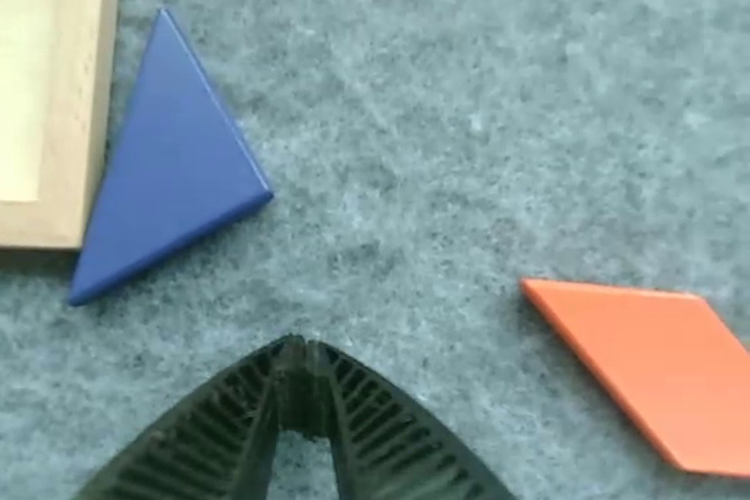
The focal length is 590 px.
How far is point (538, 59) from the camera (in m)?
0.137
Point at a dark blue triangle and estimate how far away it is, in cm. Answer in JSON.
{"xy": [166, 162], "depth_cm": 12.3}
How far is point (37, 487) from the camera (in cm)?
12.4
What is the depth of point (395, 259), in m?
0.131
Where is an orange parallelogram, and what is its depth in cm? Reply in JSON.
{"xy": [659, 366], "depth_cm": 12.1}
